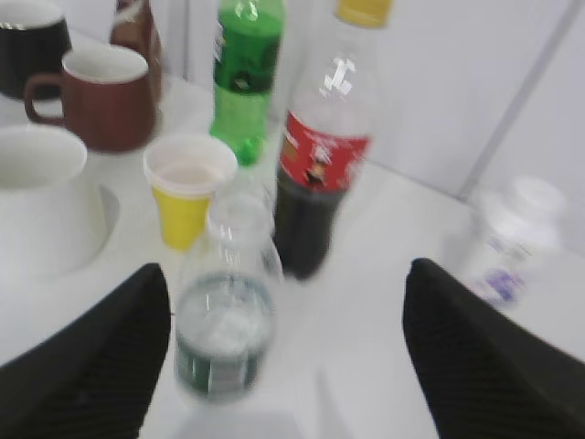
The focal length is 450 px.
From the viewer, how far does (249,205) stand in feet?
0.702

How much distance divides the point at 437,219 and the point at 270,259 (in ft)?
1.032

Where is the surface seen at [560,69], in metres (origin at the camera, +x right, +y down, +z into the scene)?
(0.248, -0.124, 0.422)

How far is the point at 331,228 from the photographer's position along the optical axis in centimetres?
35.6

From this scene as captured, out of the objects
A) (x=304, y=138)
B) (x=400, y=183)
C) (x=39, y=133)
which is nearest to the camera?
(x=304, y=138)

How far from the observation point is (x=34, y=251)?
1.088 ft

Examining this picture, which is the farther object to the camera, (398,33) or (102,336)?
(398,33)

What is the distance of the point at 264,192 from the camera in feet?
1.609

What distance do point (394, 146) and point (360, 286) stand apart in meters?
0.214

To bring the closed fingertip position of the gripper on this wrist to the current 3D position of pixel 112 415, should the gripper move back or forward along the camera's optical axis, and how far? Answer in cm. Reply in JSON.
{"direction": "back", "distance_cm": 3.5}

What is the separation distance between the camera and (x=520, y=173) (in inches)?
19.41

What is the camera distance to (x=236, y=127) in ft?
1.570

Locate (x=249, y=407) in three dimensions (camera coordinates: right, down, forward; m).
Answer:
(-0.030, 0.138, 0.304)

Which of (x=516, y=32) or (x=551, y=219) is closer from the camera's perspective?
(x=551, y=219)

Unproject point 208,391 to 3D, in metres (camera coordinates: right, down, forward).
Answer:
(-0.047, 0.103, 0.246)

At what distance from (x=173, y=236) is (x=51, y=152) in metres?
0.116

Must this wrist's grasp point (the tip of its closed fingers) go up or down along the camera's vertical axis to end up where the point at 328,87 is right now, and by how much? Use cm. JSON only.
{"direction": "up", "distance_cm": 9.6}

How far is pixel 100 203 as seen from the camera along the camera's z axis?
372 millimetres

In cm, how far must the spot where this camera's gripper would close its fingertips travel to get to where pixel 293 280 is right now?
27.5

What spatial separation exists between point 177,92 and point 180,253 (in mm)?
318

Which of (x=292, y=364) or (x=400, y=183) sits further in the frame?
(x=400, y=183)

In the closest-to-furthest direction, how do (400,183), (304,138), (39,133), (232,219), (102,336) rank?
(102,336)
(232,219)
(304,138)
(39,133)
(400,183)

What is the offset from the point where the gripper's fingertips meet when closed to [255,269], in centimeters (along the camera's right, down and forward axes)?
(-1.8, 0.8, 10.4)

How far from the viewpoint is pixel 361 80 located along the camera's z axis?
274mm

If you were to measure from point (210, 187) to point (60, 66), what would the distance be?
30.2 cm

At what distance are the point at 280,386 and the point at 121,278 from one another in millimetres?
157

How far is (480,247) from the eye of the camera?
36.9 cm
